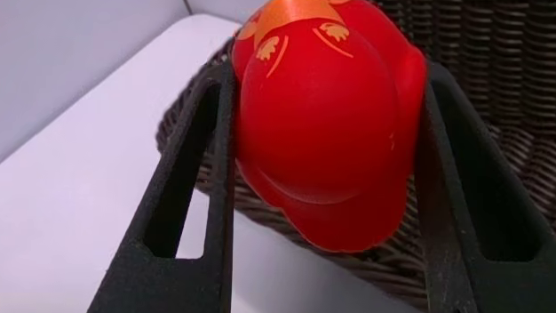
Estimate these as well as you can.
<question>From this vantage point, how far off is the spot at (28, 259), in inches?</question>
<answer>That's 16.1 inches.</answer>
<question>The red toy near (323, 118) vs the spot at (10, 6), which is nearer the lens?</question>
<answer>The red toy near (323, 118), I think.</answer>
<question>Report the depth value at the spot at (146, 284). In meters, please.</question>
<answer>Maybe 0.073 meters.</answer>
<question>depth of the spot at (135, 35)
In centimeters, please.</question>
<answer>55.8 centimeters, roughly.</answer>
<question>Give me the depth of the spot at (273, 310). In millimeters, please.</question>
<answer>332 millimeters from the camera.</answer>
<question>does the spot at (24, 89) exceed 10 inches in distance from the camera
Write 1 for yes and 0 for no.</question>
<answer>1</answer>
